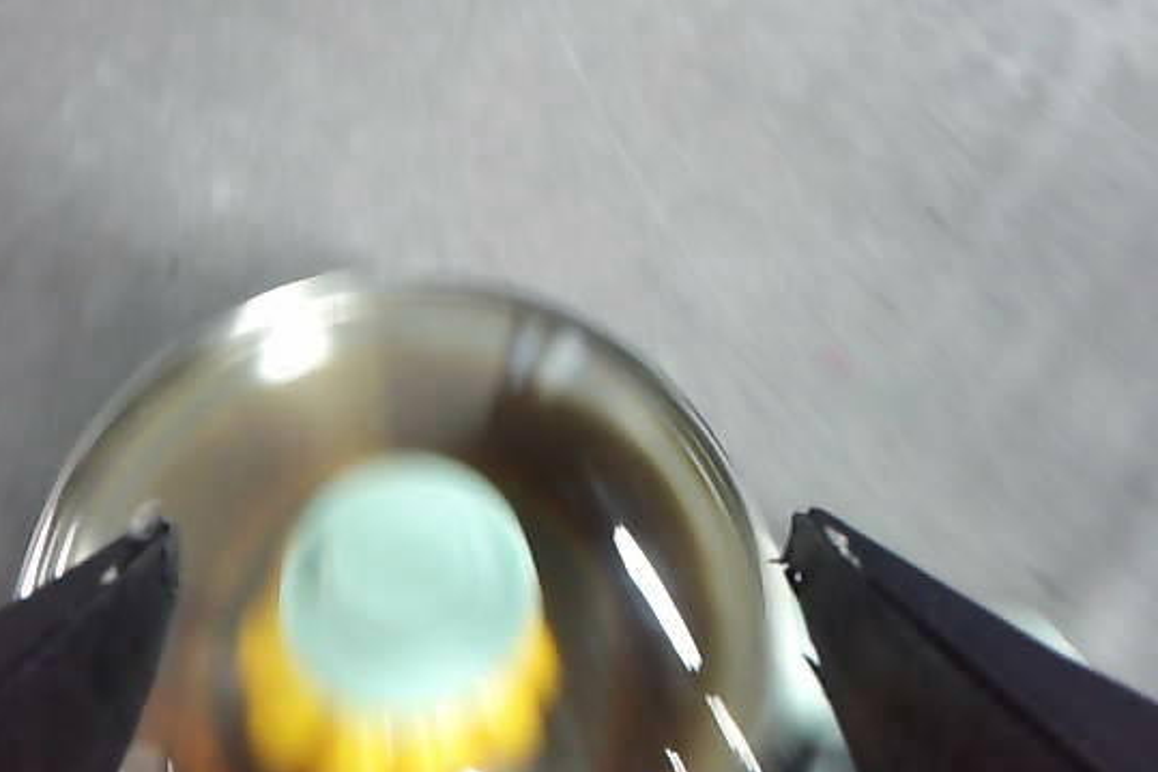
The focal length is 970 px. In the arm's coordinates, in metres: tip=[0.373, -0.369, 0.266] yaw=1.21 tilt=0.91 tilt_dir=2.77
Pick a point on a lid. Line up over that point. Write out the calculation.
Lid: at (611, 441)
Where the gripper would land: (491, 661)
Offset right in the image ≈ 0.028 m
Offset up in the image ≈ 0.052 m
Image right, in the arm's axes = (cos(yaw), sin(yaw)) = (cos(1.21), sin(1.21)) = (0.353, 0.936)
Image up, in the arm's axes = (-sin(yaw), cos(yaw)) = (-0.936, 0.353)
Move = offset right * image right + offset up * image up = 0.028 * (0.353, 0.936) + 0.052 * (-0.936, 0.353) = (-0.039, 0.045) m
Goal = tip + move = (0.373, -0.369) + (-0.039, 0.045) = (0.334, -0.324) m
Distance to move = sqrt((-0.039)^2 + 0.045^2) = 0.060 m
Lined up already (within 0.02 m)? 0.060 >= 0.02, so no
